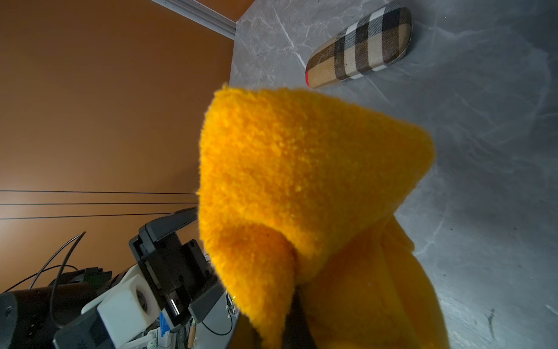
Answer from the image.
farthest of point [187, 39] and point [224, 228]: point [187, 39]
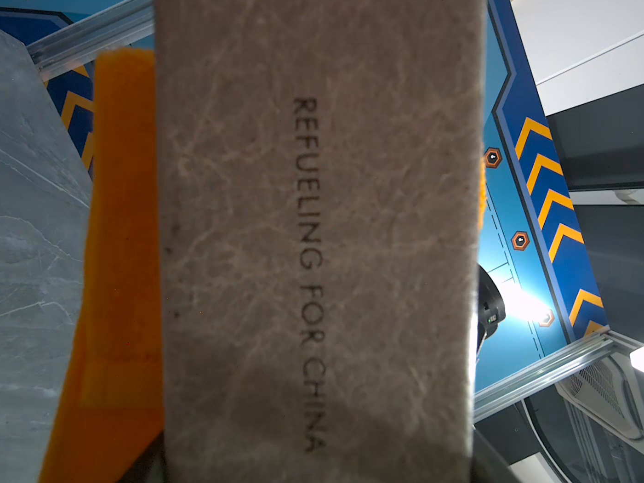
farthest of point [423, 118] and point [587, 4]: point [587, 4]
